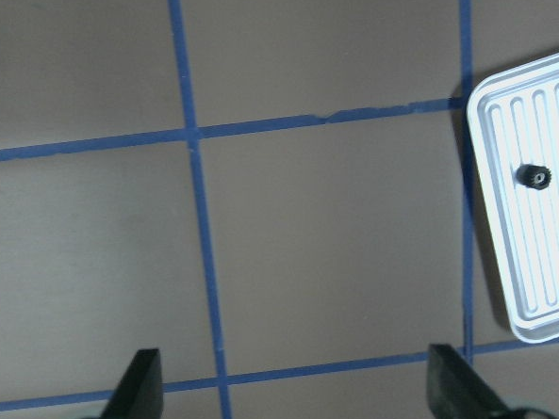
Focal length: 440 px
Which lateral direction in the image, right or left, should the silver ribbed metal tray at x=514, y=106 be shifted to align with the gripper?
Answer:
left
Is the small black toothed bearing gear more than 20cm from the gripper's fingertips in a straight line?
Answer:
yes
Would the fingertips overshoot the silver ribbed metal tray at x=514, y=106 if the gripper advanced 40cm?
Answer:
yes
